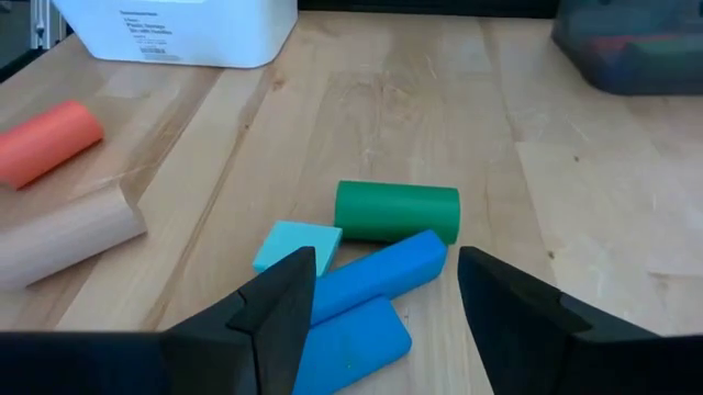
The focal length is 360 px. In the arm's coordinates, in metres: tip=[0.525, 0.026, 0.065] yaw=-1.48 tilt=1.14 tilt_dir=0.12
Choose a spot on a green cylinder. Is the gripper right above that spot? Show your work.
Green cylinder: pixel (398, 211)
Where the gripper would land: (386, 331)
Error right in the picture: about 0.008 m
Error up in the picture: about 0.055 m
Picture right, in the arm's axes = (cos(yaw), sin(yaw)) = (cos(-1.48), sin(-1.48)) = (0.091, -0.996)
Picture up, in the arm's axes = (-sin(yaw), cos(yaw)) = (0.996, 0.091)
Move = error right * picture right + error up * picture up = 0.008 * (0.091, -0.996) + 0.055 * (0.996, 0.091) = (0.056, -0.003) m
Target = tip + move = (0.525, 0.026) + (0.056, -0.003) = (0.581, 0.023) m
Distance to move = sqrt(0.056^2 + (-0.003)^2) = 0.056 m
Lined up (within 0.02 m)? 0.056 >= 0.02, so no
